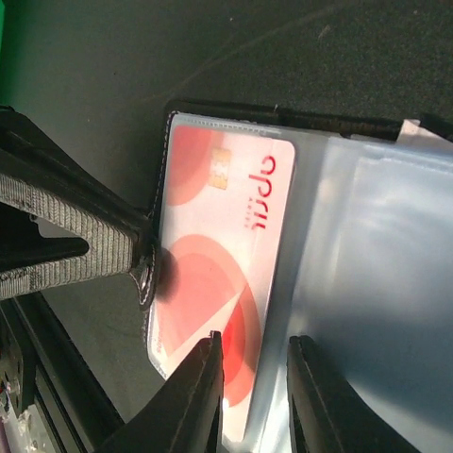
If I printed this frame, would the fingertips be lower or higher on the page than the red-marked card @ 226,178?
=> lower
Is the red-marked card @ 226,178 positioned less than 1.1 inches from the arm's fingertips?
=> no
